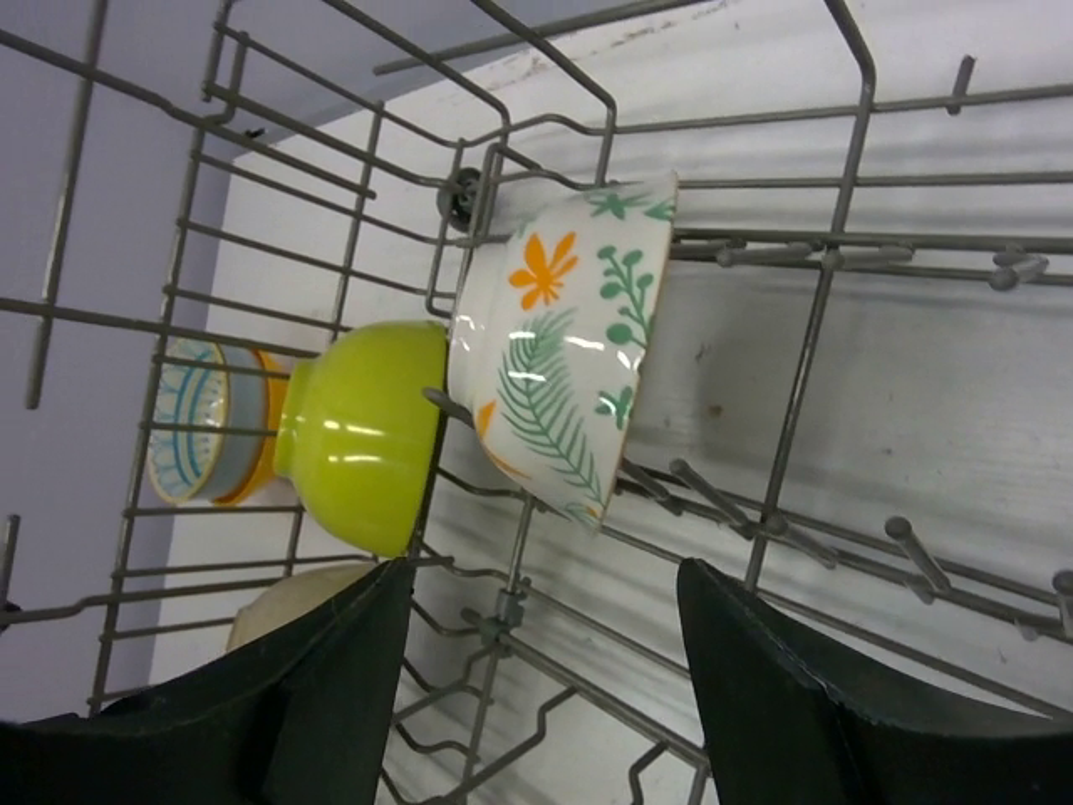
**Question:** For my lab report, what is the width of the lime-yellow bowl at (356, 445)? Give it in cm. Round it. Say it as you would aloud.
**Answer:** Six centimetres.

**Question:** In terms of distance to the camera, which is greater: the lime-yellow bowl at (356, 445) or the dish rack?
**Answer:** The lime-yellow bowl.

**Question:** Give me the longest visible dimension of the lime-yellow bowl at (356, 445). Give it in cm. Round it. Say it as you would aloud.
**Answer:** Nine centimetres.

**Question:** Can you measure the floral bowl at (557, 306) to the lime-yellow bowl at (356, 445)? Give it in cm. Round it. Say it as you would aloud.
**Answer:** Thirteen centimetres.

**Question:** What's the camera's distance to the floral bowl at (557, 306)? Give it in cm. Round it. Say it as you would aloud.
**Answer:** Seventeen centimetres.

